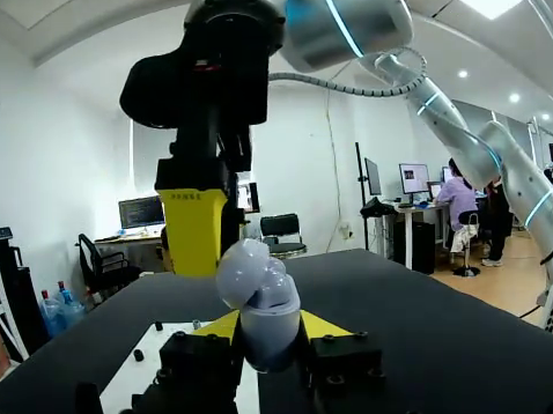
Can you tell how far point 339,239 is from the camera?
The camera sees point 339,239 at a depth of 2.99 meters.

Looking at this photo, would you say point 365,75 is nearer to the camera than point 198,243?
no

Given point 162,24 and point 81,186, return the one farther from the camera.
Comparing how far point 162,24 and point 81,186 are from the camera, the farther is point 81,186.

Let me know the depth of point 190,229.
From the lens, point 190,229 is about 0.10 meters away.

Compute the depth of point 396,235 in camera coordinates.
From the look of it, point 396,235 is 2.51 meters from the camera.

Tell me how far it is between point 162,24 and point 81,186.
Straight-line distance, point 162,24 to point 81,186: 1.84 meters.

